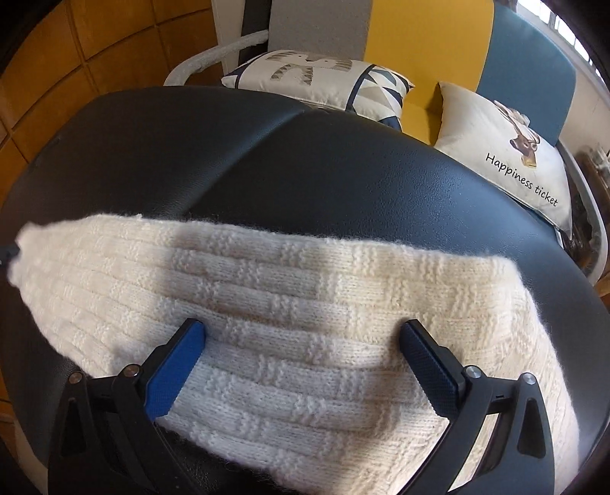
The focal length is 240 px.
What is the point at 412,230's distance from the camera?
142 mm

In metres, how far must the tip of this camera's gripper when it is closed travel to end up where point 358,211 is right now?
0.076

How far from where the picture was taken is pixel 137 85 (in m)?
0.634

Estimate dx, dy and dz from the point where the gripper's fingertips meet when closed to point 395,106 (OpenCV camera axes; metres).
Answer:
(0.223, -0.382, 0.314)

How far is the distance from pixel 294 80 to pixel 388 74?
0.261 metres

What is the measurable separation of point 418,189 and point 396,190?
20 mm

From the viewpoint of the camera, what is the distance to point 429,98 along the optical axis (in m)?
0.544

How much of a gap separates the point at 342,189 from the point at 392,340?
0.105m

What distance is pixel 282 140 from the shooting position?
0.186 metres

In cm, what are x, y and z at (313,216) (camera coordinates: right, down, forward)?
(0.8, -2.3, 14.8)

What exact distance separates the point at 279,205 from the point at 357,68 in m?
0.567

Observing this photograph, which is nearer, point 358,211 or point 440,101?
point 358,211

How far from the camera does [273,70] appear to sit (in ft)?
1.555

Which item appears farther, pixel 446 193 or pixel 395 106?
pixel 395 106

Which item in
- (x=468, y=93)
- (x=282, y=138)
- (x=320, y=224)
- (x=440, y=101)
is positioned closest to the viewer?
(x=320, y=224)

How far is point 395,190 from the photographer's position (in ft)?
0.517

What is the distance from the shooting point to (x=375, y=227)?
0.471ft

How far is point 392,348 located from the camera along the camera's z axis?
3.76 inches

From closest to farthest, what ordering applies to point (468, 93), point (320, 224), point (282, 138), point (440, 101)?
point (320, 224) < point (282, 138) < point (468, 93) < point (440, 101)

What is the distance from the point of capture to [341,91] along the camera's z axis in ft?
1.437

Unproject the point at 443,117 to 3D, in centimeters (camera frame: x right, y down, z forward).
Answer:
(37.8, -35.6, 45.8)

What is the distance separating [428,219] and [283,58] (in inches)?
25.37

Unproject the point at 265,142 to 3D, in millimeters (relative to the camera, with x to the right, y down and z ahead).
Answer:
(-30, -95, 186)

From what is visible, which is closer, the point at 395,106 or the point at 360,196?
the point at 360,196

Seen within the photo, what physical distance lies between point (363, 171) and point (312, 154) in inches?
1.68
